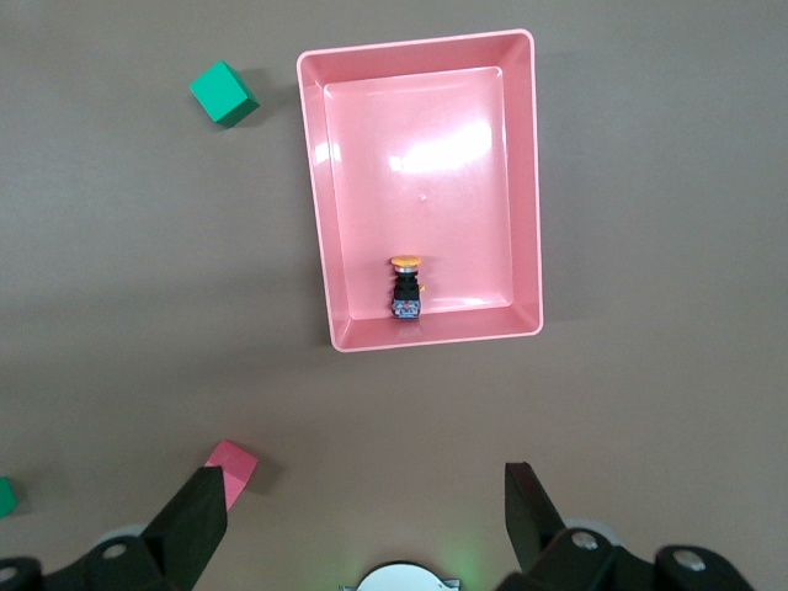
(1) Relative to where the hand is now, is the button @ (406, 285) left or right? Reply in plain English.
Solution: I'd say right.
(2) Give the lateral move that would center the gripper on the tray @ (319, 197). Answer in cm. Reply in plain English.
Solution: It's 7.2 cm left.
(3) Which way, up or down in the wrist camera picture, should the jaws move so they point straight at the tray @ (319, 197)? Reply in plain English.
Solution: Head up to aim at the tray @ (319, 197).
